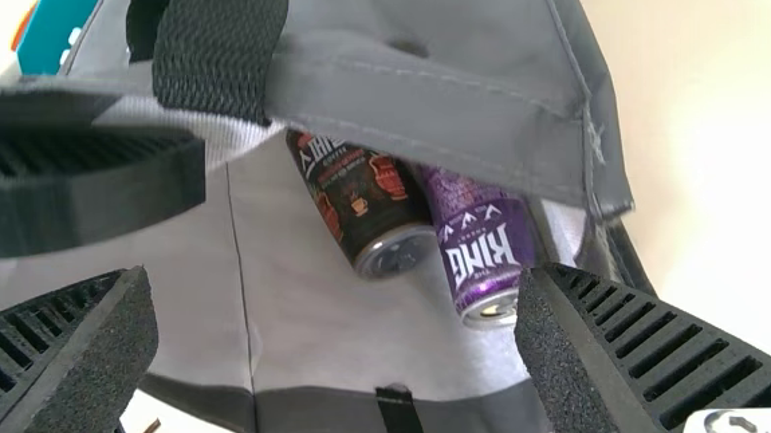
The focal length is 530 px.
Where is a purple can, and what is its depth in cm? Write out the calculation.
Location: (482, 223)
Opposite edges: (441, 252), (530, 227)
Size in the image = √((530 - 441)² + (252 - 227)²) = 92 px
True size ≈ 5.0 cm
Depth = focal length × true size / size in the image = 530 × 5.0 / 92 = 28.8 cm
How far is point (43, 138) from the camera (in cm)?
14.6
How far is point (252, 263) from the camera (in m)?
0.350
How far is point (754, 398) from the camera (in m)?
0.070
